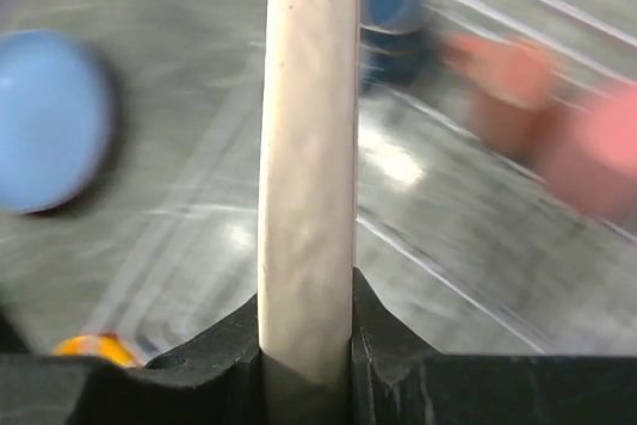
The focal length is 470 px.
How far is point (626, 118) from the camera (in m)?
0.258
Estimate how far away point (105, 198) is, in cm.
54.1
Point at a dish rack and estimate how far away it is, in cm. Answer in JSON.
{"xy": [474, 257], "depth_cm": 39.6}
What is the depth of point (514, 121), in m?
0.312
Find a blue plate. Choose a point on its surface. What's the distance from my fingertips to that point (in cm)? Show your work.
Where the fingertips would meet: pixel (319, 277), depth: about 14.9 cm
Blue plate: pixel (33, 102), depth: about 55.2 cm
Forward = object depth - fingertip depth = 55.2 - 14.9 = 40.3 cm
Right of the fingertips: about -35.4 cm
Down from the fingertips: about -15.8 cm
Straight-line distance = sqrt(forward^2 + right^2 + down^2) = sqrt(40.3^2 + (-35.4)^2 + (-15.8)^2) = 55.9 cm
